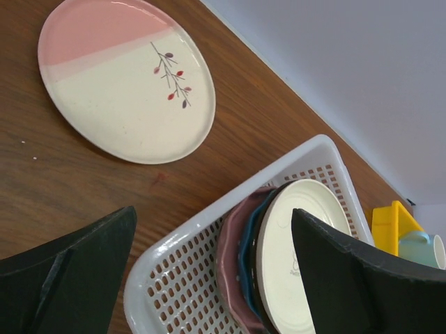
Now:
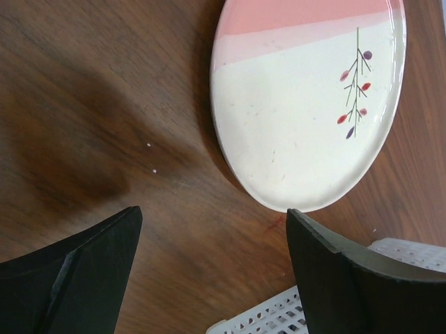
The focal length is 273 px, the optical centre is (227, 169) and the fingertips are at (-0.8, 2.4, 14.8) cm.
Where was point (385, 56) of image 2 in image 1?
[183, 52]
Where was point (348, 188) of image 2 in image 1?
[202, 138]
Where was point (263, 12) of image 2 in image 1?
[70, 48]
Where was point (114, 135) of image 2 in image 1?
out of view
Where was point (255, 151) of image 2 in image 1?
[107, 129]
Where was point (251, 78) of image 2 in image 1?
[81, 85]
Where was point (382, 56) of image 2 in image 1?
[182, 53]
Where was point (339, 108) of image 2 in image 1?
[164, 90]
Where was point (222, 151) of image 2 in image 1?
[80, 134]
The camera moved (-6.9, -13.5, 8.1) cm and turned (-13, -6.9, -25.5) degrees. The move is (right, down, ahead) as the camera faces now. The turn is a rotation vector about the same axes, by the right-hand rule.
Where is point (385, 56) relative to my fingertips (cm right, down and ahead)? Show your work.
Match in image 1: (183, 52)
Lens distortion: small
Without the rotation = (183, 52) rotated by (13, 6.9, 25.5) degrees = (288, -30)
Shift in x = 288 - 385 = -97 px
Pixels from centre = 288 - 227 = 61 px
Depth = (focal length * move right - pixels from centre * move ahead) / shift = (273 * (-6.9) - 61 * 8.1) / (-97) = (-1883.7 - 494.1) / (-97) = -2377.8 / (-97) = 24.5 cm
Right of the camera: about 14.4 cm
Down from the camera: about -10.3 cm
From the fingertips = (right, down, depth) - fingertips = (14.4, -10.3, 24.5) - (-0.8, 2.4, 14.8) = (15.2, -12.7, 9.7) cm
If I closed now, would that point be between the fingertips? no
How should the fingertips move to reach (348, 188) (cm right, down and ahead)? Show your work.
Match in image 1: (202, 138)
Lens distortion: small
Without the rotation = (202, 138) rotated by (13, 6.9, 25.5) degrees = (264, 74)
Shift in y = 74 - 188 = -114 px
Pixels from centre = 74 - 169 = -95 px
Depth = (focal length * move down - pixels from centre * move ahead) / shift = (273 * (-13.5) - (-95) * 8.1) / (-114) = (-3685.5 - (-769.5)) / (-114) = -2916 / (-114) = 25.6 cm
Right of the camera = (x - centre x) * depth / focal length = (348 - 227) * 25.6 / 273 = 11.3 cm
Down from the camera = (y - centre y) * depth / focal length = (188 - 169) * 25.6 / 273 = 1.8 cm
From the fingertips = (right, down, depth) - fingertips = (11.3, 1.8, 25.6) - (-0.8, 2.4, 14.8) = (12.1, -0.6, 10.8) cm
If I closed now, would that point be between the fingertips? no
